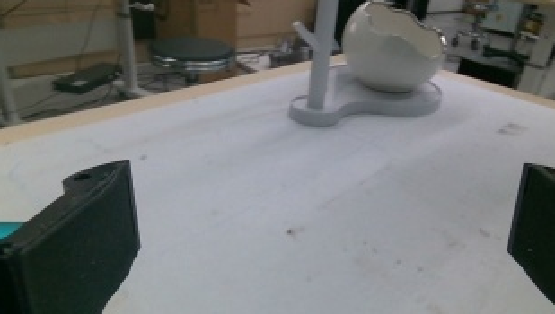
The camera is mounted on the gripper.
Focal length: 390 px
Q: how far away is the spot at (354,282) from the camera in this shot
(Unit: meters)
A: About 0.240 meters.
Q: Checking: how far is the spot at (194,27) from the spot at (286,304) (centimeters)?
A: It comes to 208.3 centimeters.
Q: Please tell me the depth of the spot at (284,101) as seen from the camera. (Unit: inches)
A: About 19.5 inches.
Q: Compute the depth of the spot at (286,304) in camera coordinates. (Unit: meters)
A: It's about 0.222 meters away.
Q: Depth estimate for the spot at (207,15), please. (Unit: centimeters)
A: It's roughly 211.7 centimeters from the lens.
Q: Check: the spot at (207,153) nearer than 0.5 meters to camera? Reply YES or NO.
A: YES
